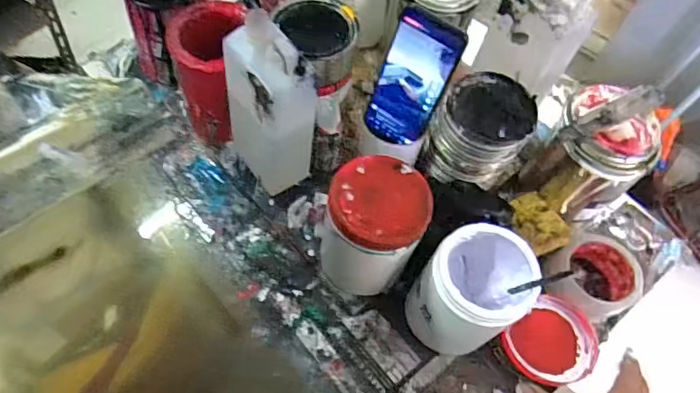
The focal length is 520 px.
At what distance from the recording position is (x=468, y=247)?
583 millimetres

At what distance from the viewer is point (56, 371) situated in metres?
1.263

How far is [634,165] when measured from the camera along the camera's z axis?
593 millimetres

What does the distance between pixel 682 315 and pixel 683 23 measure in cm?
91.9

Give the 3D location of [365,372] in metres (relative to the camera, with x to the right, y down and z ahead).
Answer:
(0.017, 0.198, 0.581)

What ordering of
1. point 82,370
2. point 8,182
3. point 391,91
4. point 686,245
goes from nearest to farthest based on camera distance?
point 8,182
point 391,91
point 82,370
point 686,245

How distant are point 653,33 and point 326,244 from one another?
170.6 cm

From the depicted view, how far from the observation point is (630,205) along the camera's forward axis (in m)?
0.756

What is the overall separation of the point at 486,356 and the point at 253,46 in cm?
42.8

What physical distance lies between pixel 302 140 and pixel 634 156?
36.3 centimetres

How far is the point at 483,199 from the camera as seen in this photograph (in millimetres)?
600

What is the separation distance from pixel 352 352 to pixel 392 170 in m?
0.216

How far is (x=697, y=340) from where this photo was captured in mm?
1718

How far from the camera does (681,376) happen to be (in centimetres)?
174.6

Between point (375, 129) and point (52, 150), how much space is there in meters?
0.436

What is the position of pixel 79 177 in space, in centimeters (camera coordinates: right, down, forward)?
(-14.6, -1.0, 26.9)

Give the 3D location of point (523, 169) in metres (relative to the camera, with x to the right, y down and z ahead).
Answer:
(0.232, -0.035, 0.723)

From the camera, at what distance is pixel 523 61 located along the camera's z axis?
65.4cm

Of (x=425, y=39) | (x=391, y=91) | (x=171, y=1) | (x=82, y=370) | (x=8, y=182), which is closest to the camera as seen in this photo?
(x=8, y=182)

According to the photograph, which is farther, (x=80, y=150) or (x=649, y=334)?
(x=649, y=334)

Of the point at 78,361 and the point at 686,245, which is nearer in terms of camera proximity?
the point at 78,361

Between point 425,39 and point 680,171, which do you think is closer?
point 425,39

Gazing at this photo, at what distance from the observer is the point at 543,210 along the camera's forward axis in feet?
2.119
